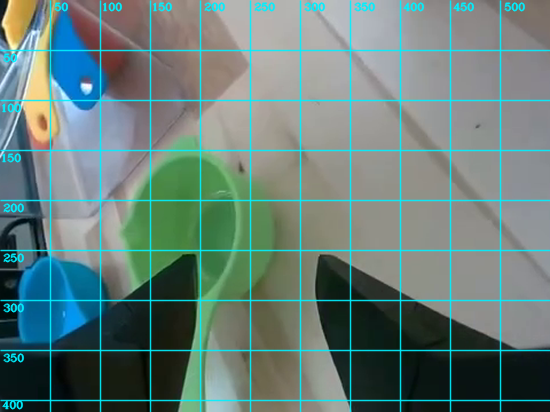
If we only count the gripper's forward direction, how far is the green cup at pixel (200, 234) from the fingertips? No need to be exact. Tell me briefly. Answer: 4 inches or so.
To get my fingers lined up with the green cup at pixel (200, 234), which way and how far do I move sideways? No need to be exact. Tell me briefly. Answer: 1 inch to the left, more or less.
